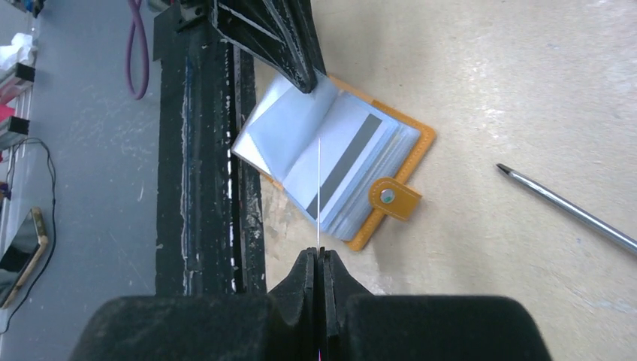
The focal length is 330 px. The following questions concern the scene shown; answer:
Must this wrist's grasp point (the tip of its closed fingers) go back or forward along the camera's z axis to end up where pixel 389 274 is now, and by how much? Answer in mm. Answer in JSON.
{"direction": "forward", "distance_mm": 82}

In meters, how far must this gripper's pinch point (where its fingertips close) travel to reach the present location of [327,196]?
0.092

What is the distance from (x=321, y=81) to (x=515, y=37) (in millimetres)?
130

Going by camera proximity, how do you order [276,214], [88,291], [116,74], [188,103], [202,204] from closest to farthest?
1. [276,214]
2. [202,204]
3. [188,103]
4. [88,291]
5. [116,74]

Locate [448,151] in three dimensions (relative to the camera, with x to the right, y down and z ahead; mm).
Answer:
(84, -23, 221)

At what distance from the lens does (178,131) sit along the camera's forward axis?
367 mm

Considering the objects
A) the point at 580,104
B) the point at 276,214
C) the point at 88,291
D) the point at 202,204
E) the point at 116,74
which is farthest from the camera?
the point at 116,74

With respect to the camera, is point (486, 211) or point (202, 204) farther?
point (202, 204)

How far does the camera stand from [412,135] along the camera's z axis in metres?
0.225

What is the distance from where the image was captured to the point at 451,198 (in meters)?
0.216

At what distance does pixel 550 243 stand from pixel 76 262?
53.9cm

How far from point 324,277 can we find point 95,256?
0.440 meters

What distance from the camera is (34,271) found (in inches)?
19.51

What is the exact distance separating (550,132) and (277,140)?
184 mm

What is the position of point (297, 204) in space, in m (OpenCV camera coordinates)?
(-0.022, 0.015, 0.260)

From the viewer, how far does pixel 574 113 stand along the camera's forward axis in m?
0.188

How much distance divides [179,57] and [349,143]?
27.2cm

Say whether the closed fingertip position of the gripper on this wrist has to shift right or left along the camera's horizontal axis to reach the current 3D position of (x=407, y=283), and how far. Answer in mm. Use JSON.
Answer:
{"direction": "right", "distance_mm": 59}

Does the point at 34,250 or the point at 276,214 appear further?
the point at 34,250

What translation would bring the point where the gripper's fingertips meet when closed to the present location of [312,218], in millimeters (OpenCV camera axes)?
(-7, -1, 98)

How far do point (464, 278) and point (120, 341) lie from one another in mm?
210

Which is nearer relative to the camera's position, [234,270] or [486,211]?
[486,211]

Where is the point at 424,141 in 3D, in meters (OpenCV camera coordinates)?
(0.069, -0.030, 0.226)

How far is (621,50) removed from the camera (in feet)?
0.594

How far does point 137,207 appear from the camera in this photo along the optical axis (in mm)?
385

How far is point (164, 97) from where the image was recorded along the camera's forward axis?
391 mm

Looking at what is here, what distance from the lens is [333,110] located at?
247 millimetres
